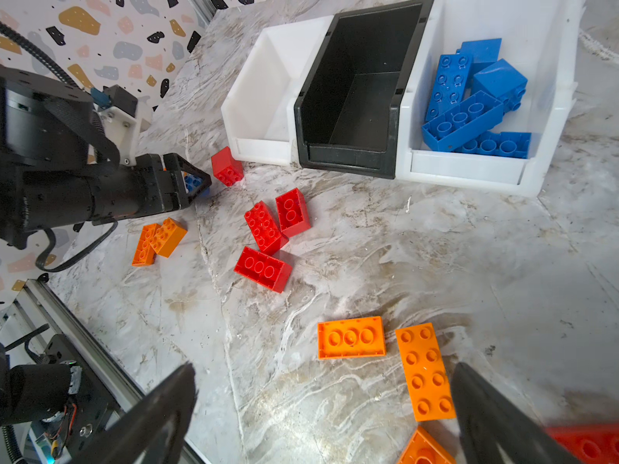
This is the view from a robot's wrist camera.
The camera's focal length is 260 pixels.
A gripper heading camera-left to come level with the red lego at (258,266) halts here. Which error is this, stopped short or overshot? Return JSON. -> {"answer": "stopped short"}
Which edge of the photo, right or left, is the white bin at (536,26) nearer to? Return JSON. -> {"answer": "right"}
